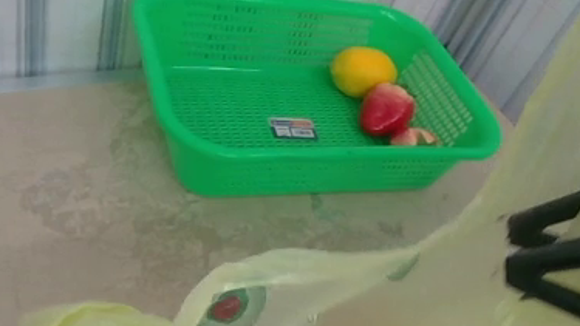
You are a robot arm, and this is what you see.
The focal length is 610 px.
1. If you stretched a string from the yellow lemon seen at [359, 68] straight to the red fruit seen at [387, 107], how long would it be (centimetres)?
6.5 centimetres.
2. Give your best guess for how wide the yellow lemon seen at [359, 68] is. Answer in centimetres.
7.6 centimetres.
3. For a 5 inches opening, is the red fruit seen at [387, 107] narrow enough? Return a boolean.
True
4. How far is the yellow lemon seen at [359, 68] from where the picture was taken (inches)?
29.0 inches.
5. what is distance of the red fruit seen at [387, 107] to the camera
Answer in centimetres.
70.8 centimetres.
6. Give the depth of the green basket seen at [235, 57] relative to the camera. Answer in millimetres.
729 millimetres.
